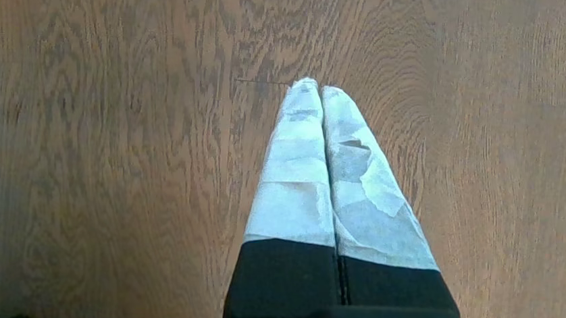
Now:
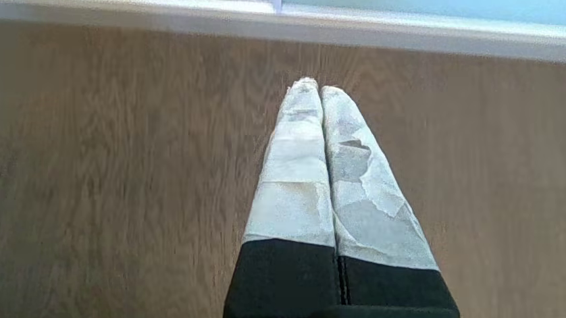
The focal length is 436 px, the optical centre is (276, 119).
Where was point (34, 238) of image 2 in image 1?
[5, 163]
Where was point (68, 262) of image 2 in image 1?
[47, 189]
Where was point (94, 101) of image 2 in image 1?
out of view
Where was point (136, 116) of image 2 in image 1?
[106, 18]
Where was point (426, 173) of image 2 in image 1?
[454, 91]
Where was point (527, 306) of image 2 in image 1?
[547, 236]
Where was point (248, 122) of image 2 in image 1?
[244, 26]
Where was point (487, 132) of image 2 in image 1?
[533, 41]
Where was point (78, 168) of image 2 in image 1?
[44, 83]
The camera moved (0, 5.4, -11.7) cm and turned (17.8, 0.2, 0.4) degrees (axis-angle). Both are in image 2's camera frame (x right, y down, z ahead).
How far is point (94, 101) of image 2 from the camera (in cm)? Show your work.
Match in image 1: out of view, so can't triangulate
Estimated depth ≈ 70.2 cm
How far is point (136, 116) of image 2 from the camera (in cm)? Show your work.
Match in image 1: (106, 18)
Lens distortion: small
Corrected for the turn = (106, 18) rotated by (-17.8, -0.2, -0.4) degrees = (108, 156)
Shift in y = 156 - 116 = 40 px
Pixels from centre = 156 - 119 = 37 px
Depth = (focal length · move down - pixels from centre · move ahead) / shift = (436 · 5.4 - 37 · (-11.7)) / 40 = (2354.4 - (-432.9)) / 40 = 2787.3 / 40 = 69.7 cm
